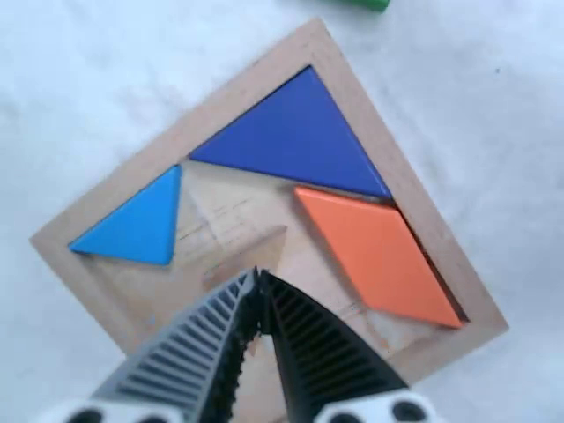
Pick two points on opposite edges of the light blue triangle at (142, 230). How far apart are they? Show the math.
True size: about 2.5 cm
Endpoints: (123, 204), (167, 264)
Size in pixels = sqrt((167 - 123)^2 + (264 - 204)^2) = 74 px
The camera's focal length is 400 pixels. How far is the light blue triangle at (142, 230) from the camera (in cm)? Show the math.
Depth = focal length * true size / size in pixels = 400 * 2.5 / 74 = 13.5 cm
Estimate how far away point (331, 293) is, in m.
0.14
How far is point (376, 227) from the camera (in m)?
0.13
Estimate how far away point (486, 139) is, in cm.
13.1
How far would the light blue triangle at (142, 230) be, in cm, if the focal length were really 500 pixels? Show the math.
Depth = focal length * true size / size in pixels = 500 * 2.5 / 74 = 16.9 cm
